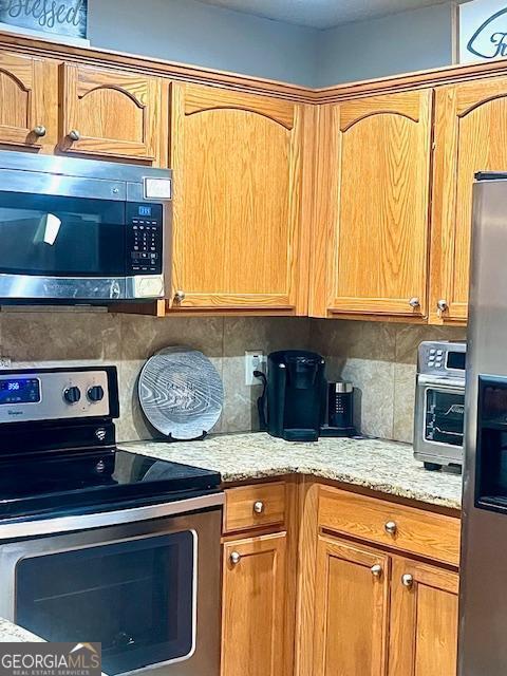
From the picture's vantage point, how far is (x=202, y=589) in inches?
113

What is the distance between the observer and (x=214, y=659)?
116 inches

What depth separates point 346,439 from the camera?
356 cm

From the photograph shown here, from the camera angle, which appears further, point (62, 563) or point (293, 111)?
point (293, 111)

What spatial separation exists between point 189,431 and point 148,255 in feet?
2.28

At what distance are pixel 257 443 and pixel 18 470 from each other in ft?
3.00

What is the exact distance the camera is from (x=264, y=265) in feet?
11.1

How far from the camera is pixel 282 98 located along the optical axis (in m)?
3.41

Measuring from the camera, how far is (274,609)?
3141 millimetres

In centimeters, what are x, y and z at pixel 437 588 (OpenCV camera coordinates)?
(51, 70, 279)

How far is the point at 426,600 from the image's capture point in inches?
111

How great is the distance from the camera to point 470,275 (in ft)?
8.43

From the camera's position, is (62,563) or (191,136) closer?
(62,563)

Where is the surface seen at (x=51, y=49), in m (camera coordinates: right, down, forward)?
(-0.58, -0.83, 2.89)

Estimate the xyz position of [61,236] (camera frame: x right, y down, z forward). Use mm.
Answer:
(-549, -292, 2885)

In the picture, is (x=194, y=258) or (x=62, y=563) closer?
(x=62, y=563)

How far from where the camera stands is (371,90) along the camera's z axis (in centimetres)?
331

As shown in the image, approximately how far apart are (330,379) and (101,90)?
144cm

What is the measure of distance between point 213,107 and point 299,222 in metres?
0.52

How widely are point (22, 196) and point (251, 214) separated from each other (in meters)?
0.85

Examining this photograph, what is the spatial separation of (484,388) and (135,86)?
1.39 meters
